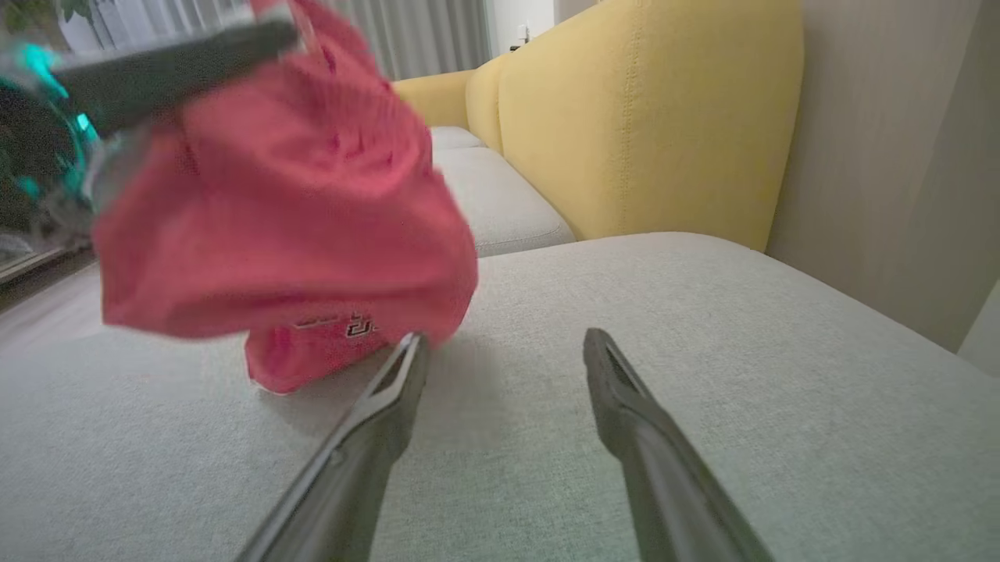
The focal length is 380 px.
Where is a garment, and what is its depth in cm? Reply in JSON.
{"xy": [283, 223], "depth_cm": 15.1}
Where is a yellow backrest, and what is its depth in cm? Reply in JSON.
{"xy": [647, 94], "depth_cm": 53.2}
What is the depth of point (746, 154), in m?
0.582
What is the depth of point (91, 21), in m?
2.594
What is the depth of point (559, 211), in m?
0.850
